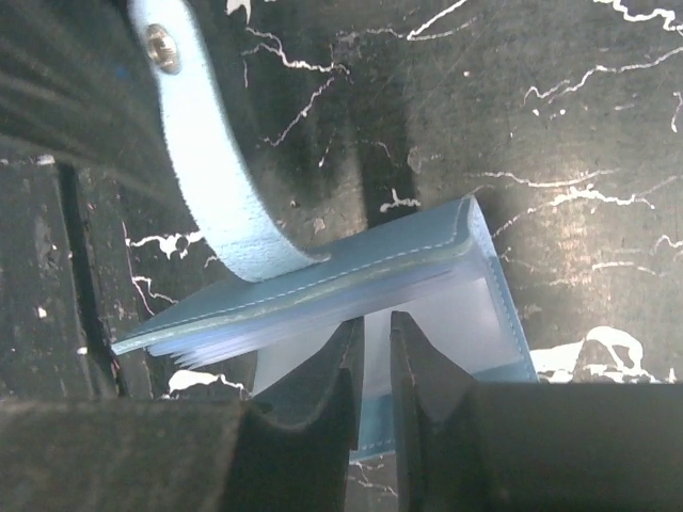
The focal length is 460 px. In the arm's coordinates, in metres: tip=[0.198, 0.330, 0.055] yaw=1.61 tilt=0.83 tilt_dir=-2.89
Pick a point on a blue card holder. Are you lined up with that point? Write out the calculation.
Blue card holder: at (417, 267)
Where the gripper would land if lowered straight down: (399, 301)
Gap right in the image ~ 0.019 m
Gap up in the image ~ 0.019 m
Image right, in the arm's axes = (cos(yaw), sin(yaw)) = (cos(1.61), sin(1.61)) = (-0.039, 0.999)
Image up, in the arm's axes = (-sin(yaw), cos(yaw)) = (-0.999, -0.039)
Move = gap right * image right + gap up * image up = 0.019 * (-0.039, 0.999) + 0.019 * (-0.999, -0.039) = (-0.020, 0.018) m
Target = tip + move = (0.198, 0.330) + (-0.020, 0.018) = (0.178, 0.348) m
Length of the move = sqrt((-0.020)**2 + 0.018**2) = 0.027 m
Lined up (within 0.02 m)? 0.027 >= 0.02, so no
